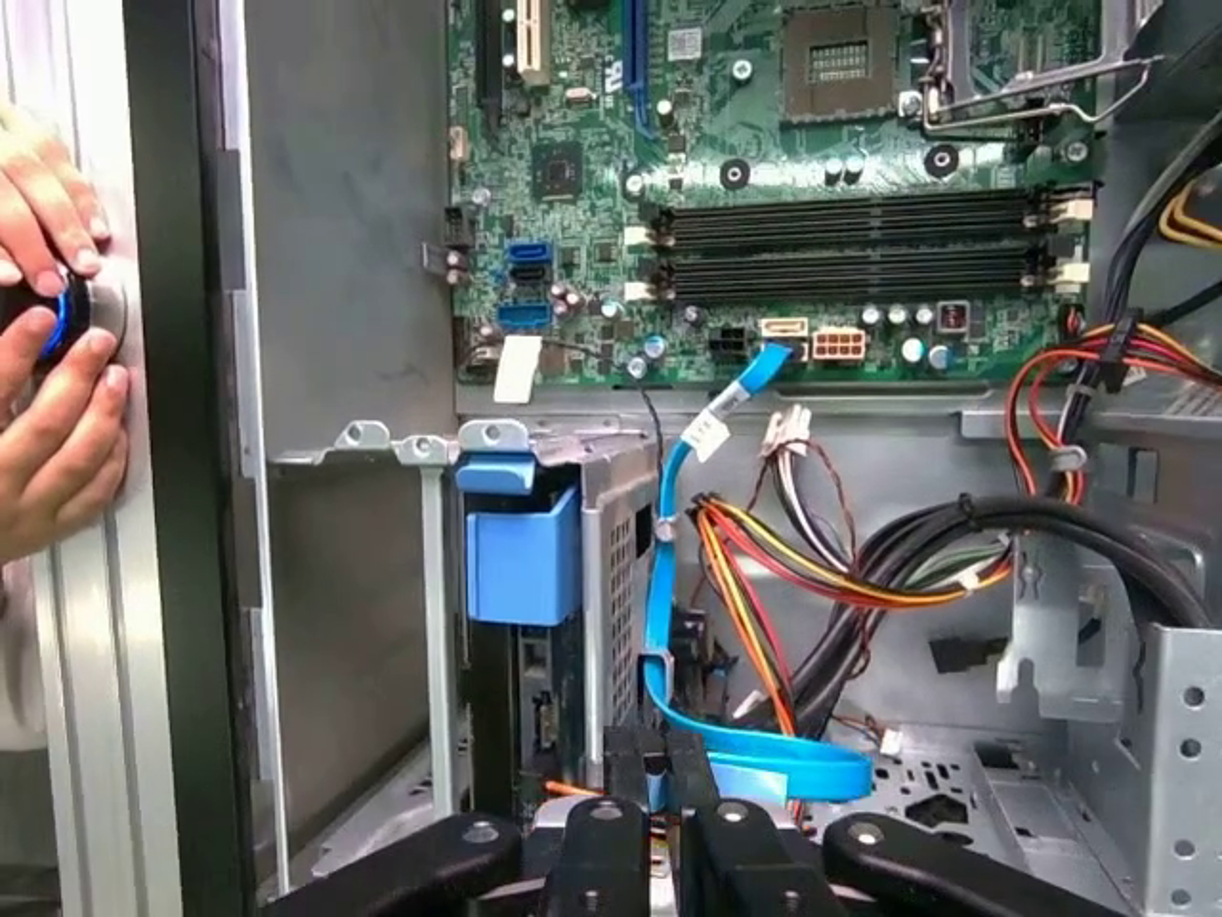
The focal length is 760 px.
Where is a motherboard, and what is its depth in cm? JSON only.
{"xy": [694, 182], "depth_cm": 29.4}
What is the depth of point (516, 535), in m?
0.175
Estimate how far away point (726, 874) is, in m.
0.094
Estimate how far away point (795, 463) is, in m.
0.291
